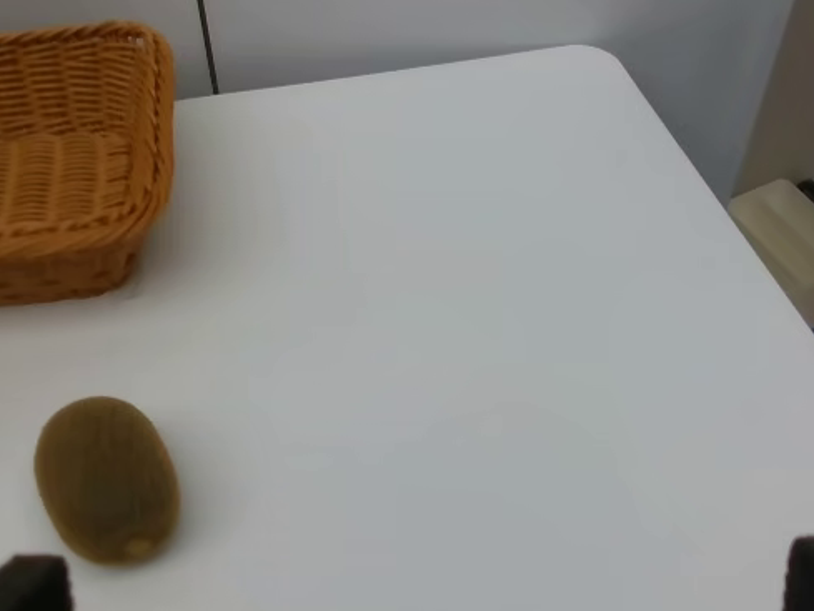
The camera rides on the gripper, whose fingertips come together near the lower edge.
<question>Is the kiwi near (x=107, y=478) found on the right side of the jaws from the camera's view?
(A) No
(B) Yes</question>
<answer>(A) No</answer>
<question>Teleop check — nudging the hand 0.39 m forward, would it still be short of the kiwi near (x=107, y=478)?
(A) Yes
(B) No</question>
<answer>(B) No</answer>
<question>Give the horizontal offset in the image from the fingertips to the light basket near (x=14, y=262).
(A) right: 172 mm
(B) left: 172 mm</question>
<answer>(B) left: 172 mm</answer>
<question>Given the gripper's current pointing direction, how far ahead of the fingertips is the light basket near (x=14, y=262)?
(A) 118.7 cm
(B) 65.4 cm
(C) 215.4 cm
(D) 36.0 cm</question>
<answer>(D) 36.0 cm</answer>
